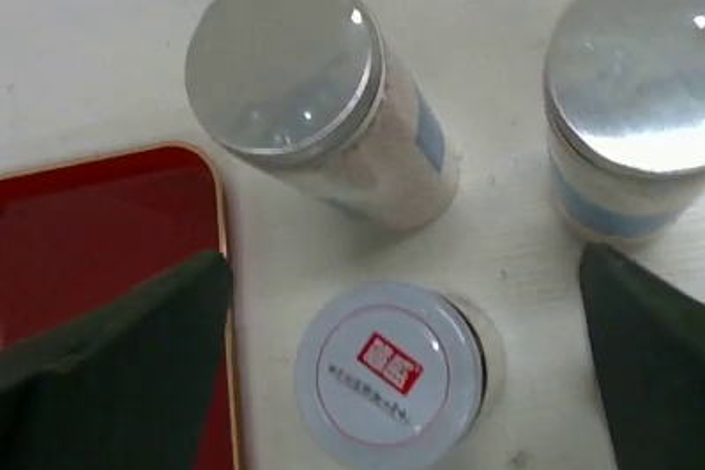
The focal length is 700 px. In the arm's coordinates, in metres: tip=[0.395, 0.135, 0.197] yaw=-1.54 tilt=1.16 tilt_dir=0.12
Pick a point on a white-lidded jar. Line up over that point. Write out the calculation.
White-lidded jar: at (401, 363)
Spot straight below the gripper: (495, 320)
Gap right in the image ≈ -0.021 m
Gap up in the image ≈ -0.018 m
Image right, in the arm's axes = (cos(yaw), sin(yaw)) = (cos(-1.54), sin(-1.54)) = (0.031, -1.000)
Image up, in the arm's axes = (-sin(yaw), cos(yaw)) = (1.000, 0.031)
Move = gap right × image right + gap up × image up = -0.021 × (0.031, -1.000) + (-0.018) × (1.000, 0.031) = (-0.019, 0.020) m
New position = tip + move = (0.395, 0.135) + (-0.019, 0.020) = (0.376, 0.155) m
Length of the move = √((-0.019)² + 0.020²) = 0.028 m
Lined up already (within 0.02 m)? 0.028 ≥ 0.02, so no
